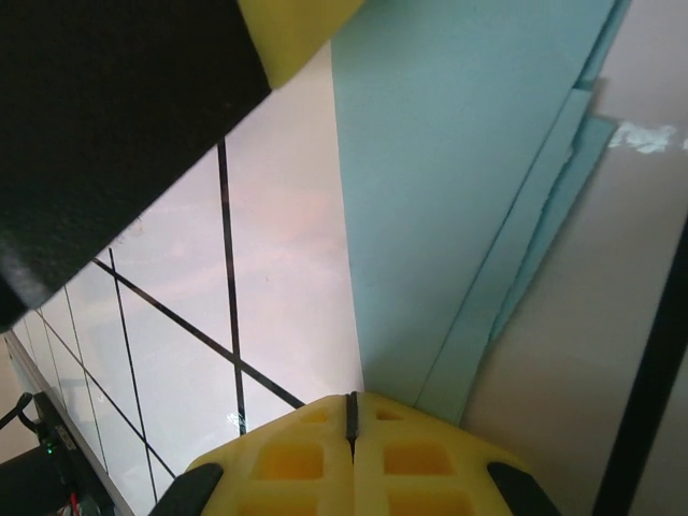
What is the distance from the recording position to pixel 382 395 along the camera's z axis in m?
0.091

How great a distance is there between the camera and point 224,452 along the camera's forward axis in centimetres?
6.8

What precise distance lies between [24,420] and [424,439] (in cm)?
55.8

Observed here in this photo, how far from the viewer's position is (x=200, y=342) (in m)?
0.150

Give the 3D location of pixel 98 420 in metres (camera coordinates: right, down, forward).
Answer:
(-0.179, 0.116, 0.307)

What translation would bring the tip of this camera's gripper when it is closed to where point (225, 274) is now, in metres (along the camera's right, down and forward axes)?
(-0.037, -0.031, 0.033)

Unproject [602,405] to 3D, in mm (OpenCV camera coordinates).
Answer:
(37, 21, 61)

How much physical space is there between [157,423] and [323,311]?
15.7 cm

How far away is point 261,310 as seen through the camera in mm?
116

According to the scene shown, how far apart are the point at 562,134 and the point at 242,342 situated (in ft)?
0.337

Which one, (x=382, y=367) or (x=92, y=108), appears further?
(x=382, y=367)

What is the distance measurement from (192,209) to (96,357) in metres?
0.190

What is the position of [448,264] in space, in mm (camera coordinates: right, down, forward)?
(18, 0, 72)

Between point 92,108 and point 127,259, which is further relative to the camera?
point 127,259

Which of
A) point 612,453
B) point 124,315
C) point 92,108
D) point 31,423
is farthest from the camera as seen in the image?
point 31,423

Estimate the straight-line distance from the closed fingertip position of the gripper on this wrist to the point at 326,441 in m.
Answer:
0.024

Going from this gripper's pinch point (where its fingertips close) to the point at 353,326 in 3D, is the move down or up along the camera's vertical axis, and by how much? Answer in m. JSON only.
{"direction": "up", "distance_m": 0.021}

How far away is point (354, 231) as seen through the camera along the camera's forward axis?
8.6 cm

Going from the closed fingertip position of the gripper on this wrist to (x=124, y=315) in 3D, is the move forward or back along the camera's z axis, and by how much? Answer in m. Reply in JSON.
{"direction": "forward", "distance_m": 0.109}

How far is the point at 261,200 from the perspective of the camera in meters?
0.104

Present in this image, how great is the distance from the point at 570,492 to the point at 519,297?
33mm

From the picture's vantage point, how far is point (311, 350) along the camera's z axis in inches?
4.16

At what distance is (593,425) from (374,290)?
4.3cm

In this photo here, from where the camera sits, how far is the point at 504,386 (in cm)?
7.1

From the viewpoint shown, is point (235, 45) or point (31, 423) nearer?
point (235, 45)

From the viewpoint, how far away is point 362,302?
8.9 cm

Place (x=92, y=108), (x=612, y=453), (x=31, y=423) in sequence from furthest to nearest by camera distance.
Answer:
(x=31, y=423) → (x=612, y=453) → (x=92, y=108)
